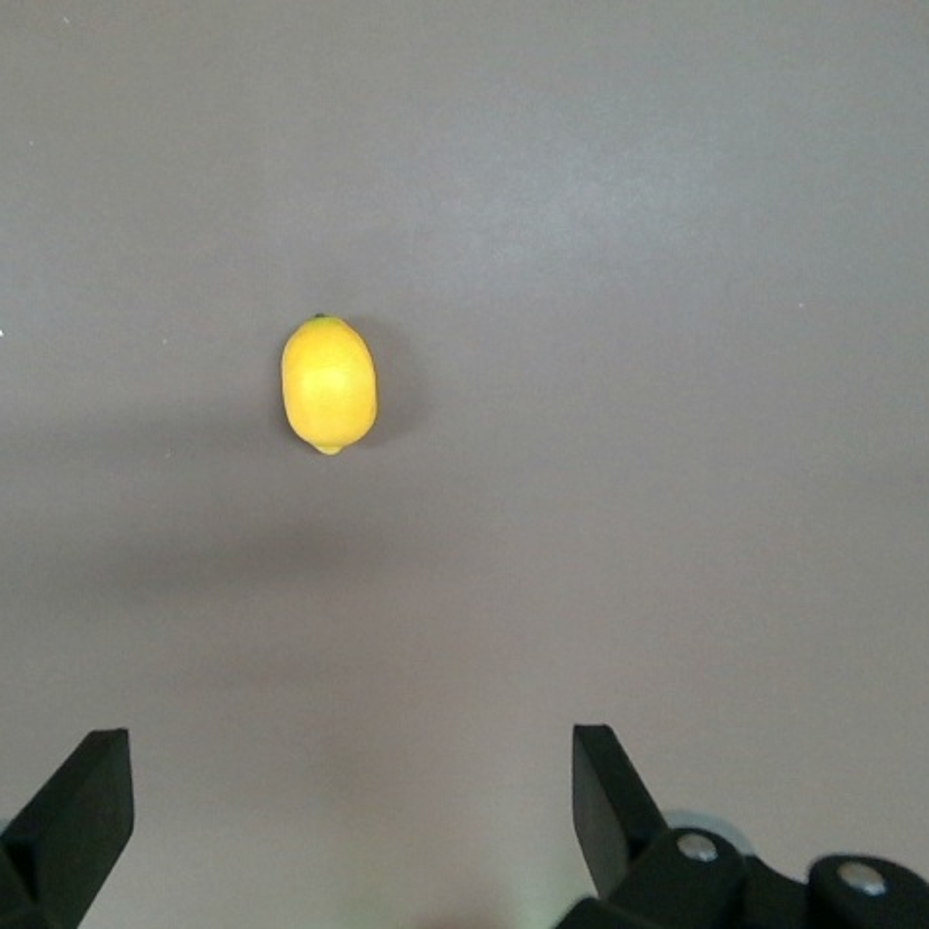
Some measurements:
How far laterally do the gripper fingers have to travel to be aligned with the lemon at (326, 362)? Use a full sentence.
The side-to-side move that centers the gripper on the lemon at (326, 362) is 3 centimeters left.
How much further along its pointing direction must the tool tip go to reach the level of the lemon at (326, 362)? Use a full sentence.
Along where the gripper points, the separation between its tips and the lemon at (326, 362) is 33 centimeters.
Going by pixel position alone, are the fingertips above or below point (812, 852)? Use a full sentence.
The fingertips appear above point (812, 852) in the camera image.
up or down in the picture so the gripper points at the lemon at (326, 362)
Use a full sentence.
To aim directly at the lemon at (326, 362), the end effector must shift, in its own camera frame, up.
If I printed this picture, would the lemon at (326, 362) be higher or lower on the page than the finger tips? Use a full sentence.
The lemon at (326, 362) is higher in the picture.
